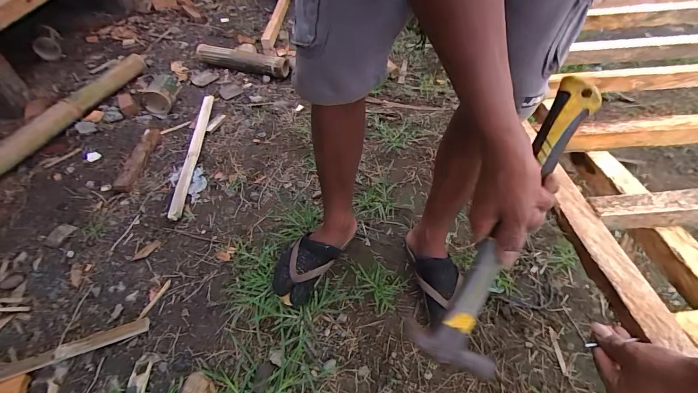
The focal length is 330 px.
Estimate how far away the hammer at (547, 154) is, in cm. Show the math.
Edge pixels: (569, 76), (454, 367)
Real span parallel to the image plane ≈ 32.5 cm
Apparent span = √((569 - 454)² + (367 - 76)²) = 313 px
Depth = focal length · real span / apparent span = 330 · 32.5 / 313 = 34.3 cm
